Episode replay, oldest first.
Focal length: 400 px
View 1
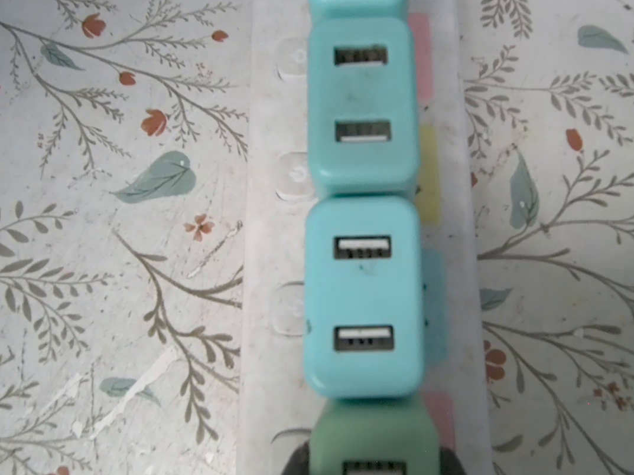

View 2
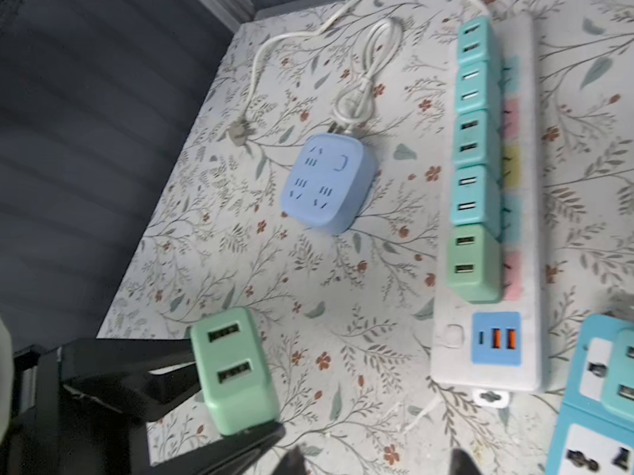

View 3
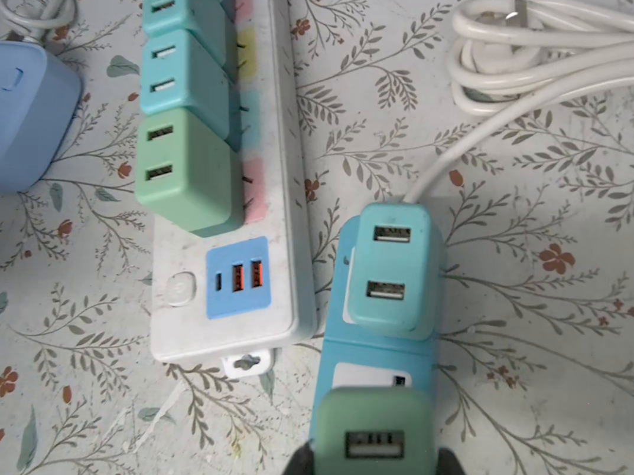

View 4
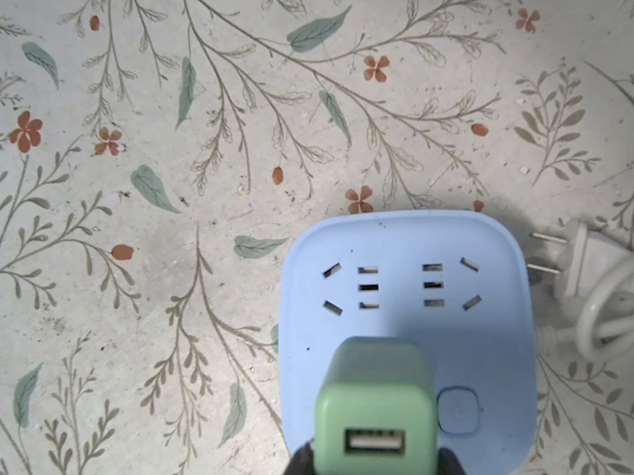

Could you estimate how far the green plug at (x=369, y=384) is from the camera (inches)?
3.2 in from the camera.
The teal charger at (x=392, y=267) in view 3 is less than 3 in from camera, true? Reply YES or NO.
NO
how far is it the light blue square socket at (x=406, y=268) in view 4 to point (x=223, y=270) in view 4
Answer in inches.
Straight line: 3.6 in.
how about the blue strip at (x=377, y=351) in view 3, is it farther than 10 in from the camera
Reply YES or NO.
NO
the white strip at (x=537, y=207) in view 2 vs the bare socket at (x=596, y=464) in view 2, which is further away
I'd go with the white strip.
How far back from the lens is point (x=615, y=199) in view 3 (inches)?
Looks like 6.9 in.
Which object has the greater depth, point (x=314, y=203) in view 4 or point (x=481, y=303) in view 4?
Point (x=314, y=203) in view 4 is further away.
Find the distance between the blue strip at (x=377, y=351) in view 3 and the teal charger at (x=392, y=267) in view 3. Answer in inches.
roughly 2.1 in
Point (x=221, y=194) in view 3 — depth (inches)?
Maybe 7.6 in.
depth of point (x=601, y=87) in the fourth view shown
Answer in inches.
6.6 in.
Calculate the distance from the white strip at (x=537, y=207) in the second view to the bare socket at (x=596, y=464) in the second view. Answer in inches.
It's about 6.2 in.
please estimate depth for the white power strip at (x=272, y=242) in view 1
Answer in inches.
Somewhere near 5.3 in.
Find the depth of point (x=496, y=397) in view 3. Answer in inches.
It's roughly 6.7 in from the lens.
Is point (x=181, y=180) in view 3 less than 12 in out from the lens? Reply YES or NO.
YES
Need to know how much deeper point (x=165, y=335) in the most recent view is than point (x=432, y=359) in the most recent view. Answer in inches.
By about 2.3 in.
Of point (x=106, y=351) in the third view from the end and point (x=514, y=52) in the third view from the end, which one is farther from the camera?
That's point (x=514, y=52) in the third view from the end.
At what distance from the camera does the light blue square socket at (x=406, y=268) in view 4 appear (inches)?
Roughly 6.0 in from the viewpoint.
